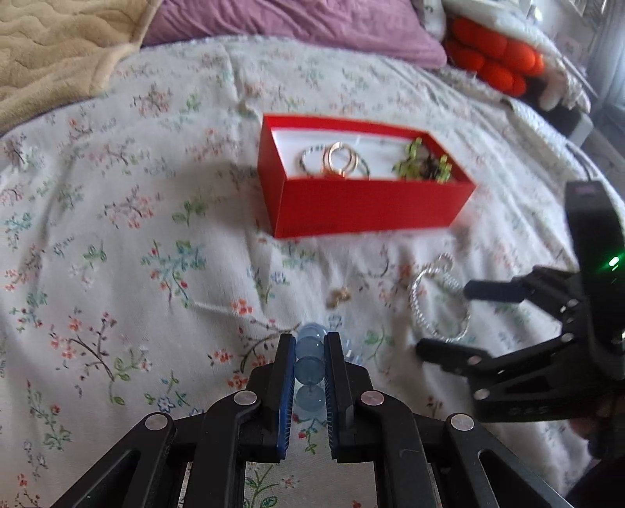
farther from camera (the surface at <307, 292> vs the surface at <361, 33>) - The surface at <361, 33>.
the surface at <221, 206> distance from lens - 21.3 centimeters.
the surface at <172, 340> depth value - 14.8 centimeters.
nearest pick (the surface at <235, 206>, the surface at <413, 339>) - The surface at <413, 339>.
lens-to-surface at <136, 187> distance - 20.9 centimeters.
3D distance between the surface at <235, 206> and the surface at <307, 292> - 8.9 centimeters.
